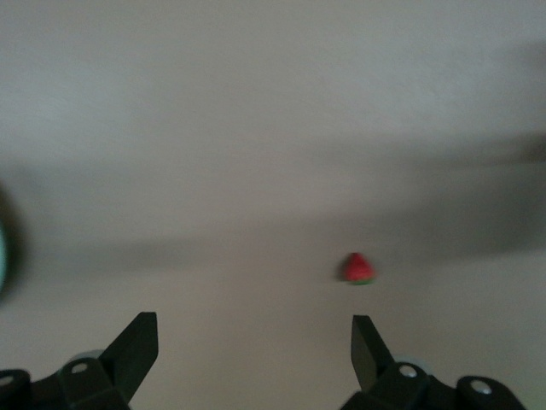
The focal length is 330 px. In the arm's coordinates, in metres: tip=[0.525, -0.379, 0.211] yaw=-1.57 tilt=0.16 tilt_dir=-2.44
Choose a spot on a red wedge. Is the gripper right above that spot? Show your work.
Red wedge: at (359, 268)
Where the gripper would land: (246, 226)
Error right in the picture ≈ 0.128 m
Error up in the picture ≈ -0.055 m
Picture right, in the arm's axes = (cos(yaw), sin(yaw)) = (cos(-1.57), sin(-1.57)) = (0.001, -1.000)
Picture up, in the arm's axes = (-sin(yaw), cos(yaw)) = (1.000, 0.001)
Move = error right · picture right + error up · picture up = 0.128 · (0.001, -1.000) + (-0.055) · (1.000, 0.001) = (-0.055, -0.128) m
Target = tip + move = (0.525, -0.379) + (-0.055, -0.128) = (0.470, -0.507) m
Distance to move = √((-0.055)² + (-0.128)²) = 0.139 m
Lined up (within 0.02 m)? 0.139 ≥ 0.02, so no
